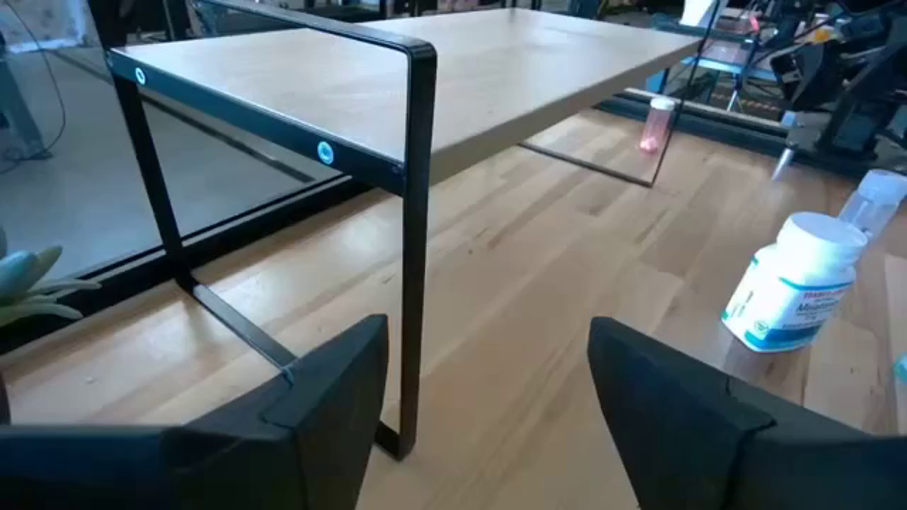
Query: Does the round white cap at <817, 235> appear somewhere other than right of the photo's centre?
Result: No
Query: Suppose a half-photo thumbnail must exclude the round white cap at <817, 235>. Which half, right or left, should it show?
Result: Left
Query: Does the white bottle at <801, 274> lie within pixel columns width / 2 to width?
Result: Yes
